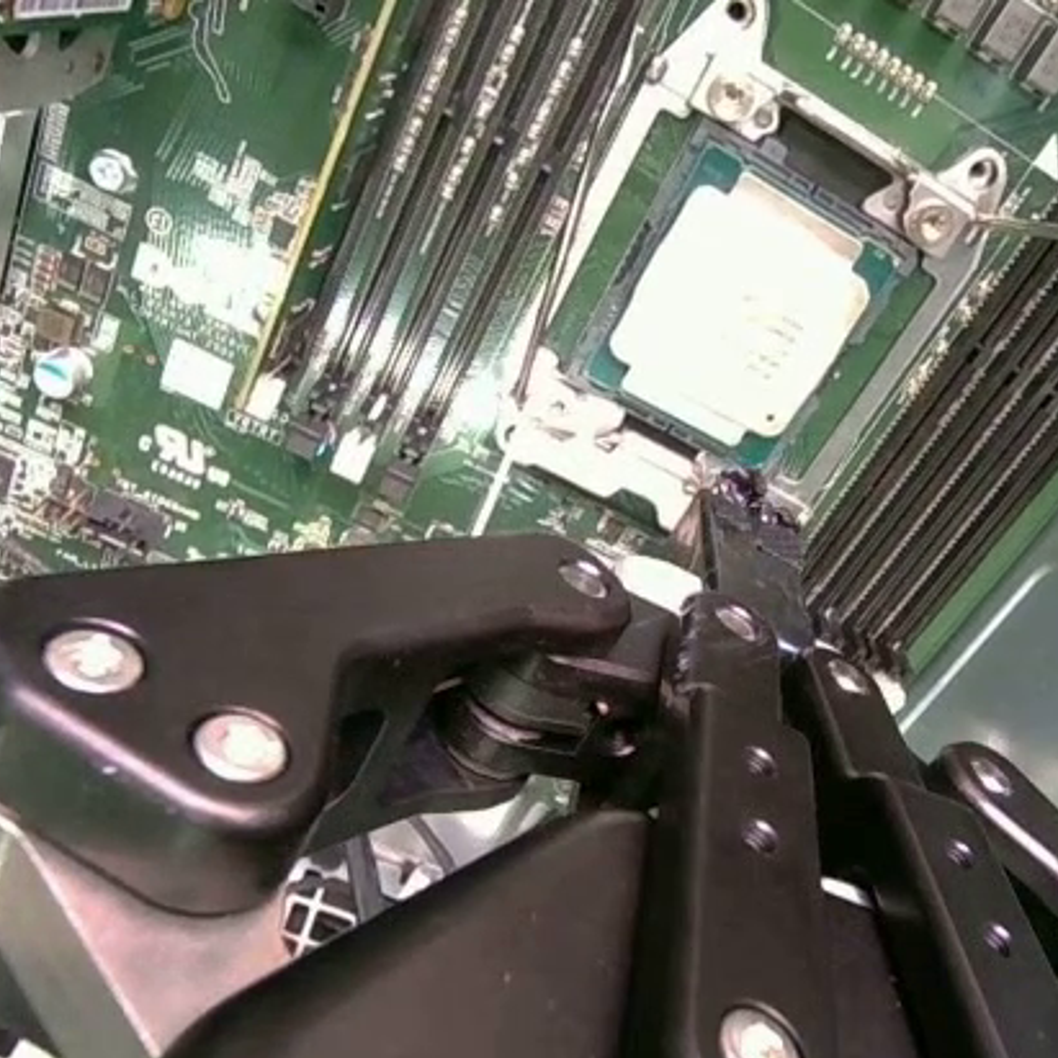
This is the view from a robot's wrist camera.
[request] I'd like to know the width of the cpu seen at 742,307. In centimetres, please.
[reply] Roughly 4.3 cm.
